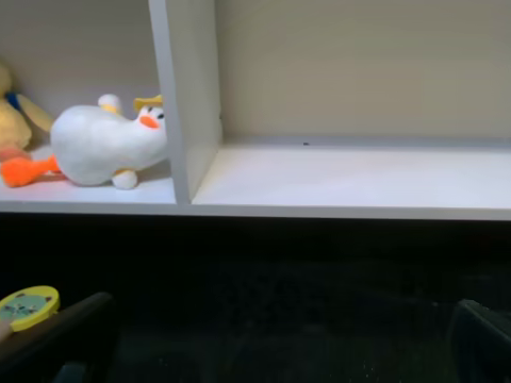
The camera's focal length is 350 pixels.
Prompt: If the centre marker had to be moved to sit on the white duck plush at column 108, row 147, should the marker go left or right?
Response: Left

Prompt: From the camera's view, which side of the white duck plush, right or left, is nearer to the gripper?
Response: Right

